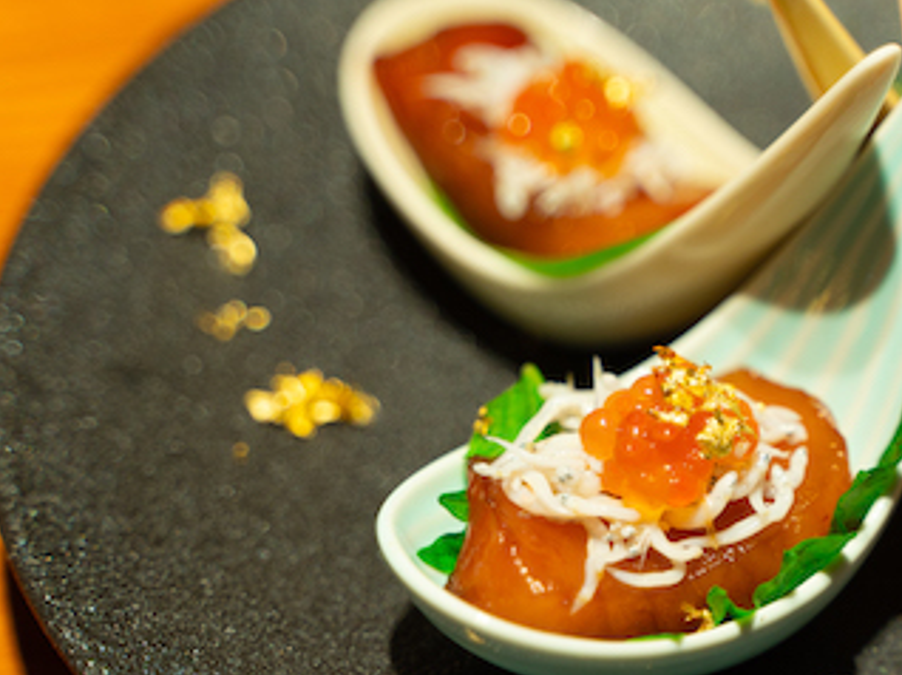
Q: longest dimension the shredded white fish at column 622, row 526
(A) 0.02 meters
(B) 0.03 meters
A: (B)
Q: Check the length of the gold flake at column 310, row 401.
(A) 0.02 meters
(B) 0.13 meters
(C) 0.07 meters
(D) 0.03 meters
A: (A)
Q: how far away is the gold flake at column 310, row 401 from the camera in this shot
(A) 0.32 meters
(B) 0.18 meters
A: (B)
